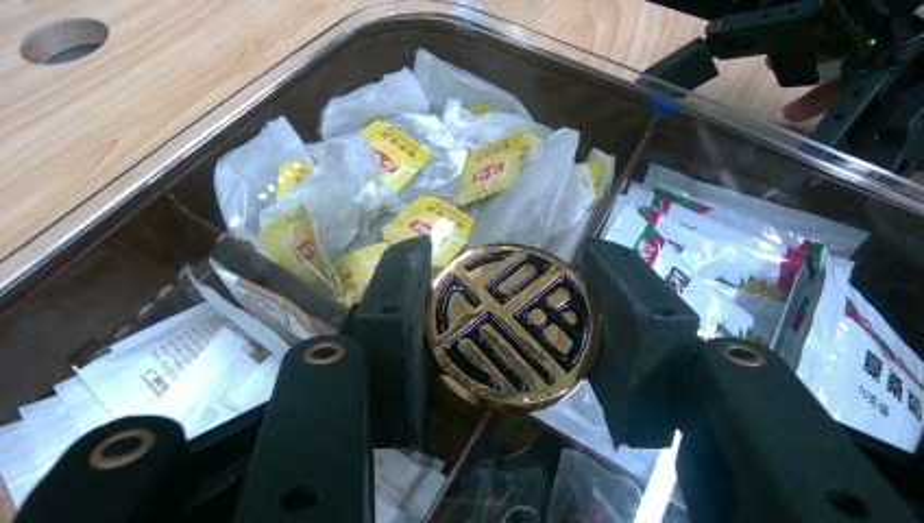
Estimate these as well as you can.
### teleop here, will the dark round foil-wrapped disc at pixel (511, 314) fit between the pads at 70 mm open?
yep

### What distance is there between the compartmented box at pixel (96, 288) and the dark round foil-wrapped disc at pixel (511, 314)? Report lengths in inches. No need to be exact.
5 in

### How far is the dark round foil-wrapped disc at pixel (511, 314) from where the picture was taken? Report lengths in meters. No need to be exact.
0.09 m

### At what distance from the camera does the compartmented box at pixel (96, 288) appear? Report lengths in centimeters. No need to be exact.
15 cm

